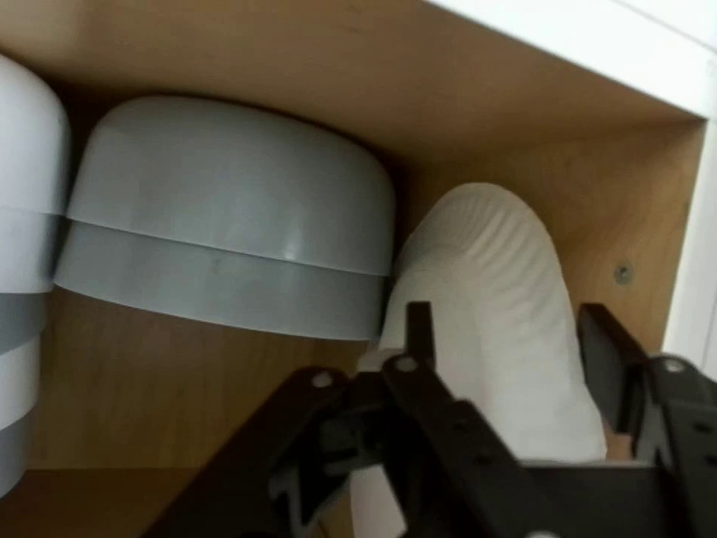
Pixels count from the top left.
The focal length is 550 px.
- the cupboard at <204, 380> farther than the surface at <148, 184> by: 8 in
- Distance (the surface at <649, 444>, the white plate at <494, 254>): 4 in
- the white plate at <494, 254> distance from lens: 8 in
